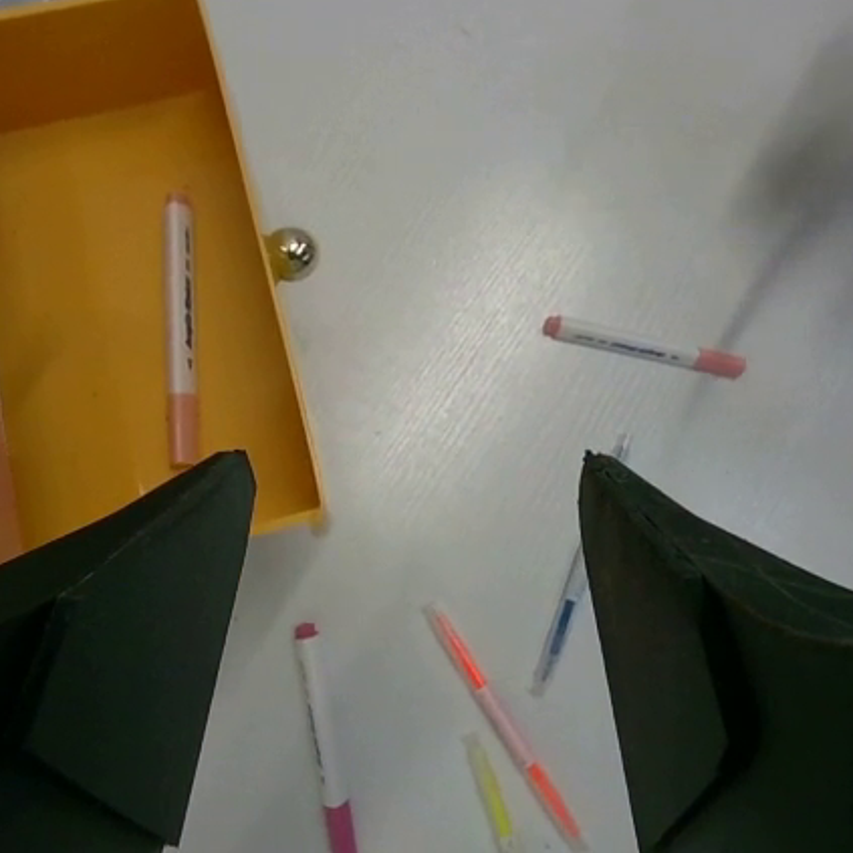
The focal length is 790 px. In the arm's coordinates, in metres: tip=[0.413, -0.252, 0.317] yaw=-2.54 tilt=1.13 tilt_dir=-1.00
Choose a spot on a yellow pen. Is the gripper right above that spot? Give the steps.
Yellow pen: at (478, 757)
Going straight down, the gripper lands at: (395, 545)
Error right in the image ≈ 0.045 m
Error up in the image ≈ -0.112 m
Image right, in the arm's axes = (cos(yaw), sin(yaw)) = (cos(-2.54), sin(-2.54)) = (-0.824, -0.566)
Image up, in the arm's axes = (-sin(yaw), cos(yaw)) = (0.566, -0.824)
Move = error right × image right + error up × image up = 0.045 × (-0.824, -0.566) + (-0.112) × (0.566, -0.824) = (-0.100, 0.067) m
Goal = tip + move = (0.413, -0.252) + (-0.100, 0.067) = (0.313, -0.185) m
Length of the move = √((-0.100)² + 0.067²) = 0.120 m
Lined up (within 0.02 m)? 0.120 ≥ 0.02, so no
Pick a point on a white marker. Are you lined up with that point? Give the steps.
White marker: at (567, 331)
Going straight down, the gripper lands at: (395, 545)
Error right in the image ≈ 0.102 m
Error up in the image ≈ 0.123 m
Image right, in the arm's axes = (cos(yaw), sin(yaw)) = (cos(-2.54), sin(-2.54)) = (-0.824, -0.566)
Image up, in the arm's axes = (-sin(yaw), cos(yaw)) = (0.566, -0.824)
Move = error right × image right + error up × image up = 0.102 × (-0.824, -0.566) + 0.123 × (0.566, -0.824) = (-0.014, -0.159) m
Goal = tip + move = (0.413, -0.252) + (-0.014, -0.159) = (0.399, -0.411) m
Length of the move = √((-0.014)² + (-0.159)²) = 0.160 m
Lined up (within 0.02 m)? 0.160 ≥ 0.02, so no
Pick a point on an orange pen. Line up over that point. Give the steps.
Orange pen: at (549, 797)
Going straight down, the gripper lands at: (395, 545)
Error right in the image ≈ 0.083 m
Error up in the image ≈ -0.133 m
Image right, in the arm's axes = (cos(yaw), sin(yaw)) = (cos(-2.54), sin(-2.54)) = (-0.824, -0.566)
Image up, in the arm's axes = (-sin(yaw), cos(yaw)) = (0.566, -0.824)
Move = error right × image right + error up × image up = 0.083 × (-0.824, -0.566) + (-0.133) × (0.566, -0.824) = (-0.144, 0.063) m
Goal = tip + move = (0.413, -0.252) + (-0.144, 0.063) = (0.269, -0.189) m
Length of the move = √((-0.144)² + 0.063²) = 0.157 m
Lined up before the move (within 0.02 m)? 0.157 ≥ 0.02, so no
